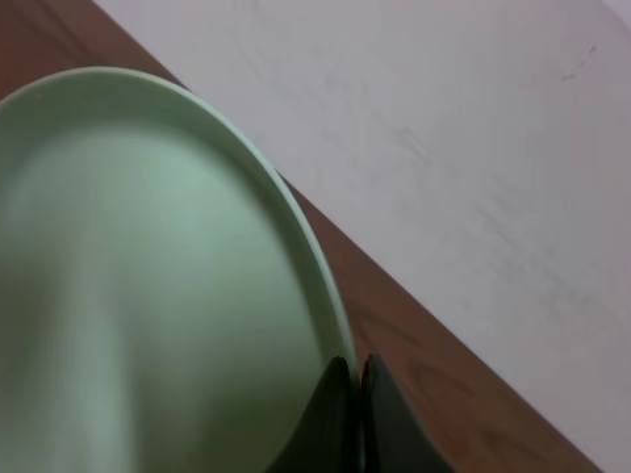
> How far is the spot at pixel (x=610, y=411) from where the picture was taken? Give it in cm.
~47.2 cm
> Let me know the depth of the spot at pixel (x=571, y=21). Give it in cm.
~36.5 cm
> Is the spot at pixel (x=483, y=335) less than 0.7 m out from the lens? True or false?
true
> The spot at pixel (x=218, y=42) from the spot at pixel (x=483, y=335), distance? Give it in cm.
~46.9 cm
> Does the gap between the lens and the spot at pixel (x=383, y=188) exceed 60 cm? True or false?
false
